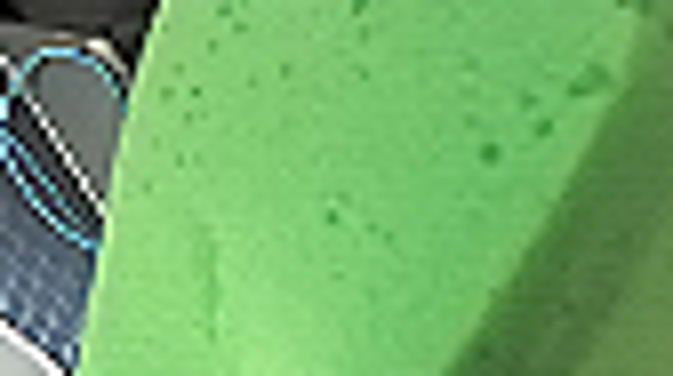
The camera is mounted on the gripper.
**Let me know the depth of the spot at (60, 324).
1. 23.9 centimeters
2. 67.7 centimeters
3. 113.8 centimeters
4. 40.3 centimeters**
3. 113.8 centimeters

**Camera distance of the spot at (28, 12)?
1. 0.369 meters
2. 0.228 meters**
1. 0.369 meters

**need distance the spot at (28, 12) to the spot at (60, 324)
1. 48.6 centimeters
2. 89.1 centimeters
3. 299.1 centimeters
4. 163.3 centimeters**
2. 89.1 centimeters

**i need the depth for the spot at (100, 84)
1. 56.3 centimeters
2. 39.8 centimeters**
1. 56.3 centimeters

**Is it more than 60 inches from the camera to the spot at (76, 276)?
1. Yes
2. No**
2. No

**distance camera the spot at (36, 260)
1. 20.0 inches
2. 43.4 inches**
2. 43.4 inches

